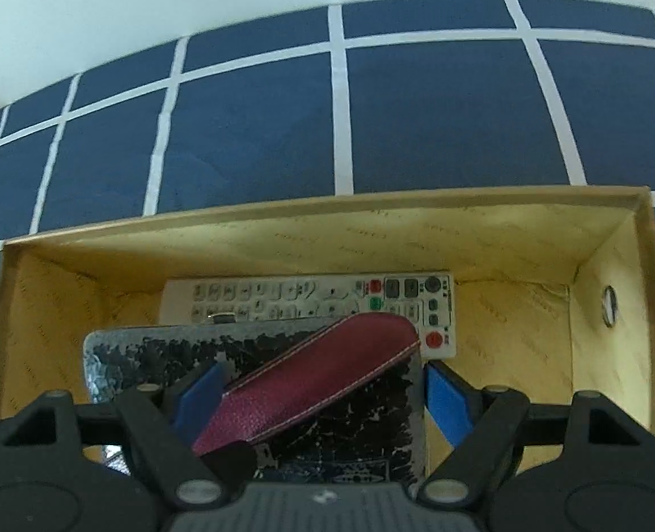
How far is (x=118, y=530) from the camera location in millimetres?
43

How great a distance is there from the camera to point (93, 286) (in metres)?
0.261

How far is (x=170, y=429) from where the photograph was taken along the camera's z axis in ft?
0.240

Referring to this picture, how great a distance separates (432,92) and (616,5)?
0.217 m

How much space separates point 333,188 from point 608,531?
0.252 metres

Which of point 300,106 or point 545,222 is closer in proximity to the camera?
point 545,222

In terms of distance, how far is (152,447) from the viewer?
67mm

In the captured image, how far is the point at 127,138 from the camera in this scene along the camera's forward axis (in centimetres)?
33.9

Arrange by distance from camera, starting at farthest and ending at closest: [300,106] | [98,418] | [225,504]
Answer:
[300,106] → [98,418] → [225,504]

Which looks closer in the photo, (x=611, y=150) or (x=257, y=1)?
(x=611, y=150)

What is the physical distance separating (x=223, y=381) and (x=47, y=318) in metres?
0.163

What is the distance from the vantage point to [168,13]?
33.3cm

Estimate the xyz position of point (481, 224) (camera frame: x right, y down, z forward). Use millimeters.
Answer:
(61, -16, 159)

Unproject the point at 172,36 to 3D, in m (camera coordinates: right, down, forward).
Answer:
(-0.156, -0.233, 0.361)

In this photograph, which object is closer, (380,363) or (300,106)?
(380,363)

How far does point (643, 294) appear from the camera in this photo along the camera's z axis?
0.390 ft

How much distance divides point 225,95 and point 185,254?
0.582 ft

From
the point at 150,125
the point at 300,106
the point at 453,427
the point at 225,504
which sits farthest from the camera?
the point at 150,125

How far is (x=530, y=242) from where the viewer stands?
0.572 ft

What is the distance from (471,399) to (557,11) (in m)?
0.341

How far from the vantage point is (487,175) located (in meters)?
0.249

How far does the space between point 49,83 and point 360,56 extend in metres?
0.396

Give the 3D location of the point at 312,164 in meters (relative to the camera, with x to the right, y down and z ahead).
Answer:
(-0.010, -0.069, 0.282)
